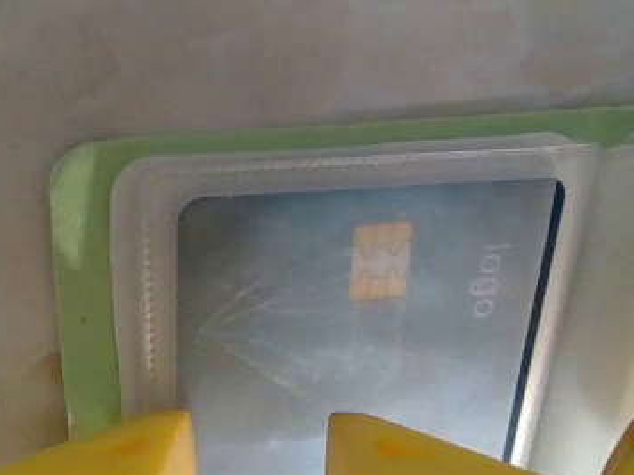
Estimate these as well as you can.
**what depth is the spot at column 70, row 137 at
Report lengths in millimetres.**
76 millimetres.

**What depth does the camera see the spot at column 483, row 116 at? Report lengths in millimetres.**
99 millimetres.

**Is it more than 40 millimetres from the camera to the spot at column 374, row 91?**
Yes.

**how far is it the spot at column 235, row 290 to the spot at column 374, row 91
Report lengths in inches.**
1.2 inches.

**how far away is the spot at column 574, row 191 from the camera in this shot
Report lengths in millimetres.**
108 millimetres.

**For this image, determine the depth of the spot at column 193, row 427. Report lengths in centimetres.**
9.9 centimetres.

